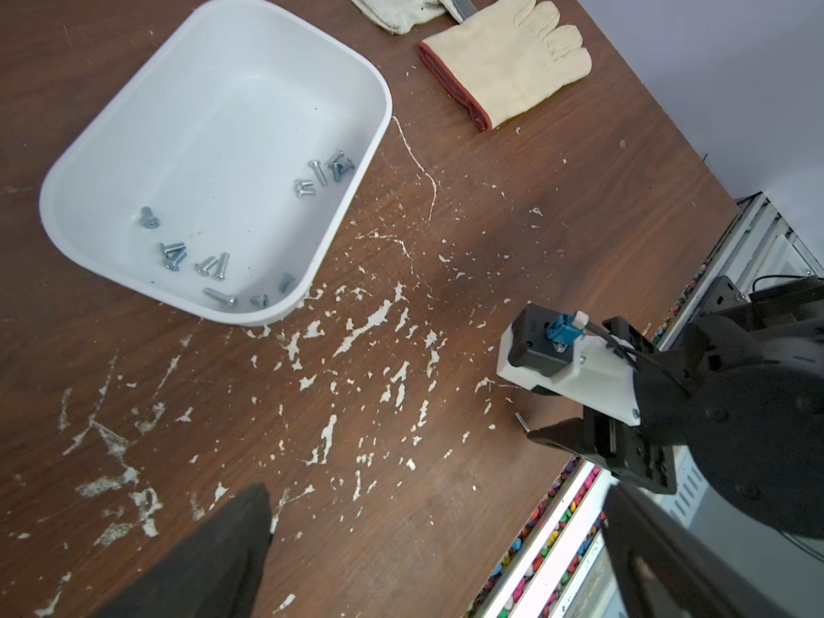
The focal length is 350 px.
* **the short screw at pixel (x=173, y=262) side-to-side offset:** 20.1 cm left
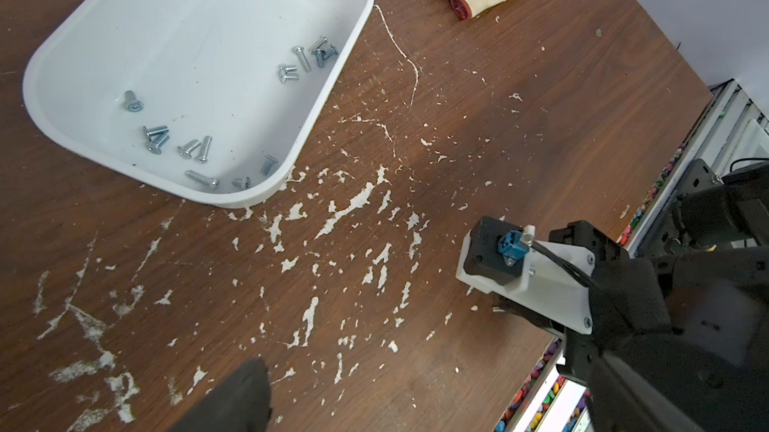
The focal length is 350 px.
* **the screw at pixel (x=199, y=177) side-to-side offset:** 17.8 cm left
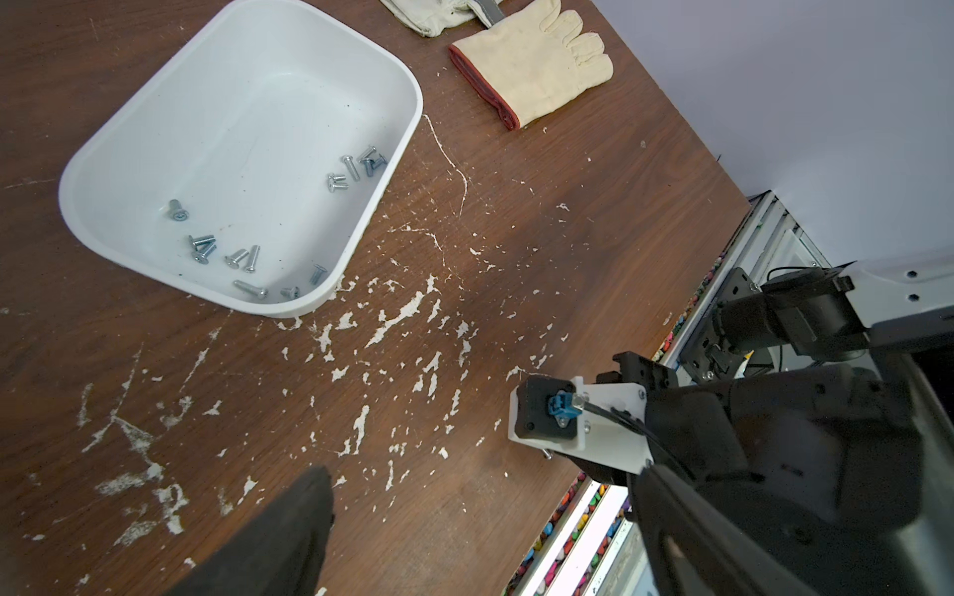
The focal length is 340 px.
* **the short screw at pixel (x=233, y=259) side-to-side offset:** 19.6 cm left
